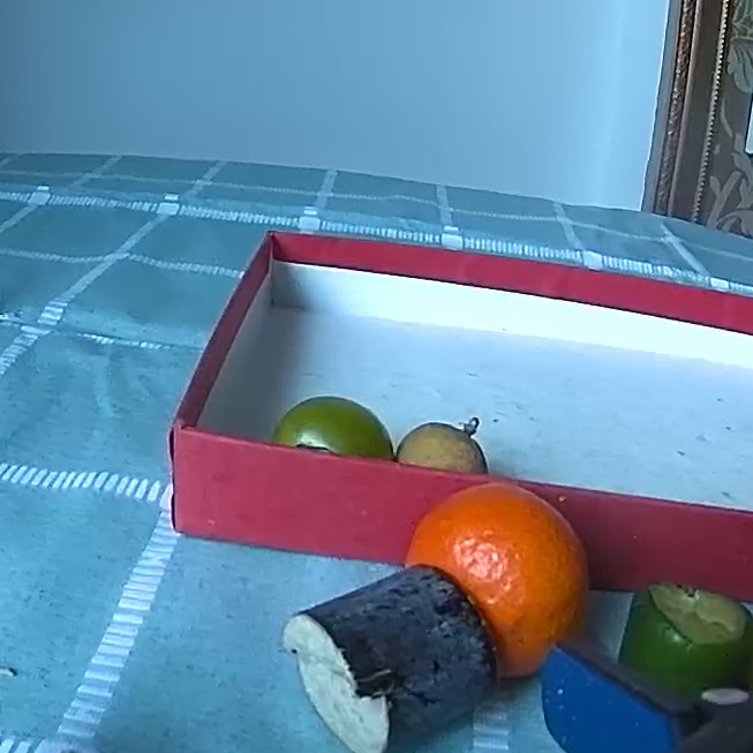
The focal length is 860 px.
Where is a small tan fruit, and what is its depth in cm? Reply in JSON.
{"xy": [443, 447], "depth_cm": 23.4}
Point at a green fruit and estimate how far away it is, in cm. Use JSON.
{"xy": [340, 427], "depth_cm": 23.5}
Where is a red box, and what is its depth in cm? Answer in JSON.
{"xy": [641, 400], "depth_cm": 32.9}
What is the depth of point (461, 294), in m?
0.377
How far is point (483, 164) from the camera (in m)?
0.893
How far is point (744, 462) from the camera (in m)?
0.292
